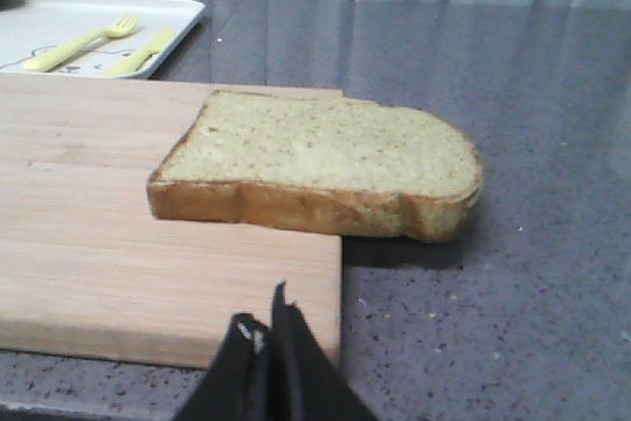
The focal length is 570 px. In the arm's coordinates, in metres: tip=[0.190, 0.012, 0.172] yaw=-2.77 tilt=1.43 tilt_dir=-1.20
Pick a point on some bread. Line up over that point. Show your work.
Bread: pixel (345, 166)
Where the gripper would land: below the image
Offset right in the image ≈ 0.035 m
Offset up in the image ≈ 0.146 m
Image right, in the arm's axes = (cos(yaw), sin(yaw)) = (cos(-2.77), sin(-2.77)) = (-0.932, -0.363)
Image up, in the arm's axes = (-sin(yaw), cos(yaw)) = (0.363, -0.932)
Move = offset right × image right + offset up × image up = 0.035 × (-0.932, -0.363) + 0.146 × (0.363, -0.932) = (0.020, -0.149) m
New position = tip + move = (0.190, 0.012) + (0.020, -0.149) = (0.210, -0.137) m
Length of the move = √(0.020² + (-0.149)²) = 0.150 m
Already lined up (within 0.02 m)? 0.150 ≥ 0.02, so no
